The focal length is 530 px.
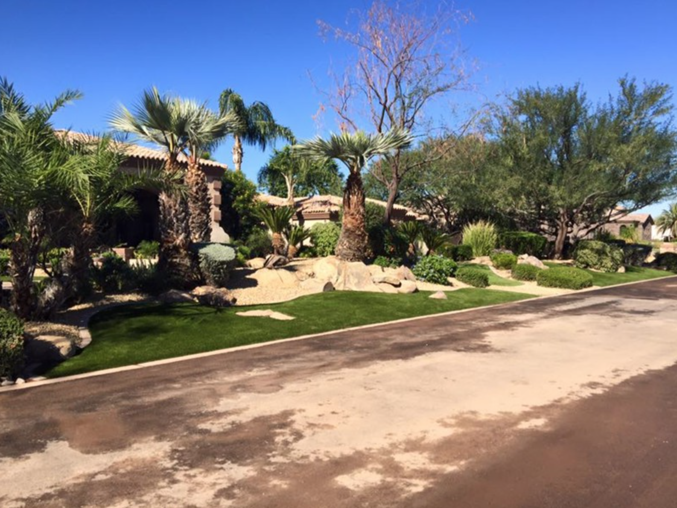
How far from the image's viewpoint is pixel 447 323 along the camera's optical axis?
12.7 metres

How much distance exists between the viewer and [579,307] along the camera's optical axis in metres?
15.6

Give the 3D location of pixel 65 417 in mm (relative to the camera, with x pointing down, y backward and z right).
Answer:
(1882, -6043, -3139)

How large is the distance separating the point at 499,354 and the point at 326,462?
212 inches

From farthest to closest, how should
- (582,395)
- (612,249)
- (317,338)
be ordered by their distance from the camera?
(612,249) → (317,338) → (582,395)

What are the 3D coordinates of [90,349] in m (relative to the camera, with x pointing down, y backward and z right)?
(1.69, -9.28, -4.38)

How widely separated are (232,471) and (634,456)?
373 centimetres

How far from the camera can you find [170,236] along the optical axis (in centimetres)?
1493

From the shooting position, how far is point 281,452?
198 inches

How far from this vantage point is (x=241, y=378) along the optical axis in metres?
7.71

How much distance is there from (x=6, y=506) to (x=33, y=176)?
6.59 metres

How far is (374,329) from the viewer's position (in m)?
11.9

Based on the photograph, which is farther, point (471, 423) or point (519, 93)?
point (519, 93)

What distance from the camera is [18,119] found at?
10023 mm

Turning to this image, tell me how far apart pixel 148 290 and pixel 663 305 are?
50.8ft

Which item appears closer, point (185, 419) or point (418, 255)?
point (185, 419)

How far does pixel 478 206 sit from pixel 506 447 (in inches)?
1142

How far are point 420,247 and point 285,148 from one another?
1020 inches

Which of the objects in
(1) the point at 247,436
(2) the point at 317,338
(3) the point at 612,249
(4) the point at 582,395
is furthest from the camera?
(3) the point at 612,249

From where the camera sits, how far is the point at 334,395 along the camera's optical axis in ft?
22.5

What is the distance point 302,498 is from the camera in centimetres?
416

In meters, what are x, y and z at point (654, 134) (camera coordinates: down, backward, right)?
(-6.01, -26.38, 15.84)
